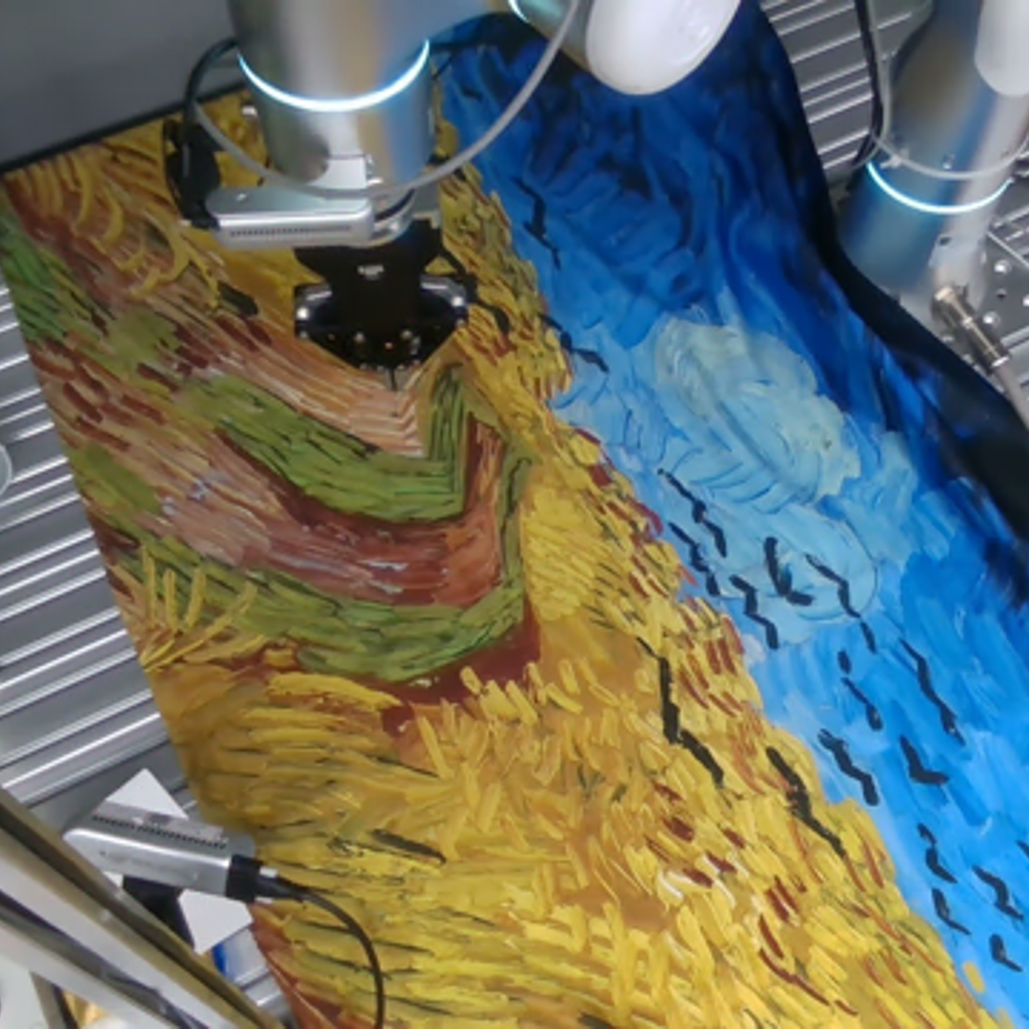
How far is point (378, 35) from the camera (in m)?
0.65
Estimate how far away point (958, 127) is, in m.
1.00
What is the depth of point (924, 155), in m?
1.04
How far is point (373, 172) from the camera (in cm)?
72.8
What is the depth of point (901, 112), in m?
1.03
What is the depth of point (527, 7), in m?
0.66
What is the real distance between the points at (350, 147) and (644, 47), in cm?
17.5
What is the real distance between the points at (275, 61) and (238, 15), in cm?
2.7
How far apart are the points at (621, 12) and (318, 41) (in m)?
0.15
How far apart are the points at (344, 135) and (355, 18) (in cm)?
7.7
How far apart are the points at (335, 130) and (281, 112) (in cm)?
3.3
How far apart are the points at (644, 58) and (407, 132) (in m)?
0.15
